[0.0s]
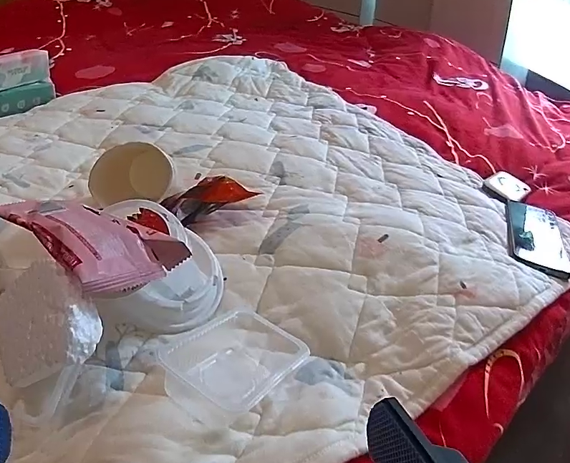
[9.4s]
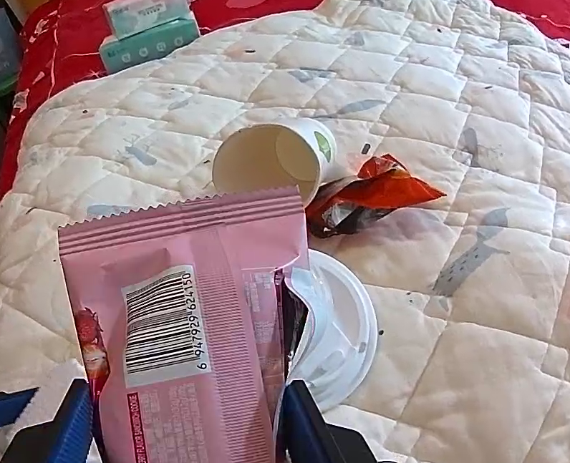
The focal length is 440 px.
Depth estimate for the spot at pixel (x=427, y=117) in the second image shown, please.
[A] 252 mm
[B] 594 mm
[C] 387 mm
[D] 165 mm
C
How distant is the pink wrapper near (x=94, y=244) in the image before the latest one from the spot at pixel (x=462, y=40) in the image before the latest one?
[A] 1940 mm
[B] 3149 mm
A
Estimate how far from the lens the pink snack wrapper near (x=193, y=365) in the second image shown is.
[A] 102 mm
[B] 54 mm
A
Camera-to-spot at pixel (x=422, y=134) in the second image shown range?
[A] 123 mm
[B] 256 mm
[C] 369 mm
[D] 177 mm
C
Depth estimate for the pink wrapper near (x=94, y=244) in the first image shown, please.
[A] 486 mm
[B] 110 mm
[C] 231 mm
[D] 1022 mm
C
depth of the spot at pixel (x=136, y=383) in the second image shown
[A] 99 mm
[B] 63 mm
A
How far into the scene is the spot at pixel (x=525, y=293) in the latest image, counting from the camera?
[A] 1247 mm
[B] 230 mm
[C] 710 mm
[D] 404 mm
B
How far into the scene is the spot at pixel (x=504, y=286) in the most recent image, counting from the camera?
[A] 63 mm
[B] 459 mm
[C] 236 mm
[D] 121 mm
C
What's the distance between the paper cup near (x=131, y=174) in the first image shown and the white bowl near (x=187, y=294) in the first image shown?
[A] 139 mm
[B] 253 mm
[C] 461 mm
A
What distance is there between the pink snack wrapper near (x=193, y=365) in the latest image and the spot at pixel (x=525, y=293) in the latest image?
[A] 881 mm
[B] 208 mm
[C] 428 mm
B
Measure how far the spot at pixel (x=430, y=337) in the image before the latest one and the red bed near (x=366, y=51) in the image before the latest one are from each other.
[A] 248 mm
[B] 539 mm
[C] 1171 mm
C
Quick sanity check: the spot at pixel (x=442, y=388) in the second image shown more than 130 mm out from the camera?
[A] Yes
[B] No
A
